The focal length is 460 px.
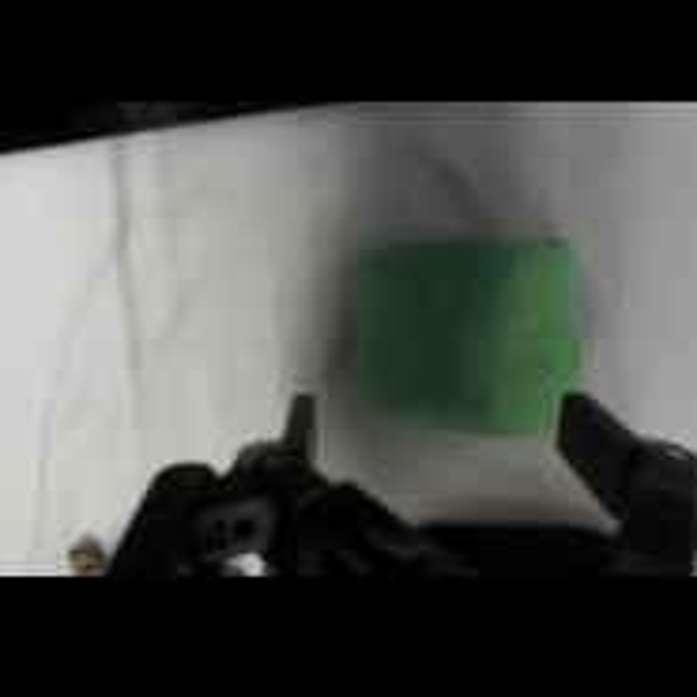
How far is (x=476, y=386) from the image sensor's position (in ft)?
0.576

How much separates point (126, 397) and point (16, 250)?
0.095 meters

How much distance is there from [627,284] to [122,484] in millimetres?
270

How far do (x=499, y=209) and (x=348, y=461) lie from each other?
0.468ft

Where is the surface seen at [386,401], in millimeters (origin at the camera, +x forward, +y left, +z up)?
(197, -16, -23)

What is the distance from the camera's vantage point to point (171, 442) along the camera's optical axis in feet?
0.780

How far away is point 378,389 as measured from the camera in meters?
0.199

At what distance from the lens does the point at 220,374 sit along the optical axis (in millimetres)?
232

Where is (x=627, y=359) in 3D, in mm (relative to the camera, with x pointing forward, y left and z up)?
(211, -131, -5)

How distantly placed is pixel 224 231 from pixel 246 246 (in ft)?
0.045

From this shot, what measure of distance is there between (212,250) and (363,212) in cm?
7.7

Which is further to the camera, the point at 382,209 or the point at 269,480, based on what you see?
the point at 382,209

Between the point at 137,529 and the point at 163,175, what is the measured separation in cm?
19.4

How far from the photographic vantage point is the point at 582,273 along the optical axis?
0.691 feet

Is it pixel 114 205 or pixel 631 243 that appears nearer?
pixel 631 243

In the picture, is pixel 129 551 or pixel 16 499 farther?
pixel 16 499

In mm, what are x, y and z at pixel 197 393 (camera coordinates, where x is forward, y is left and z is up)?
(234, 77, -23)

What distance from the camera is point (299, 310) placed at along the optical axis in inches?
8.90

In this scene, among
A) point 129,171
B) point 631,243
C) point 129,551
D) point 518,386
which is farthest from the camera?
point 129,171

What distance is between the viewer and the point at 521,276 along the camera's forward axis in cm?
17.5

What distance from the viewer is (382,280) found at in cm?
19.4

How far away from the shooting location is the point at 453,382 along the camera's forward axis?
17.9 centimetres

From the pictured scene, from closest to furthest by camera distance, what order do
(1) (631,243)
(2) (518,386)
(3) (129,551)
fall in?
(3) (129,551), (2) (518,386), (1) (631,243)
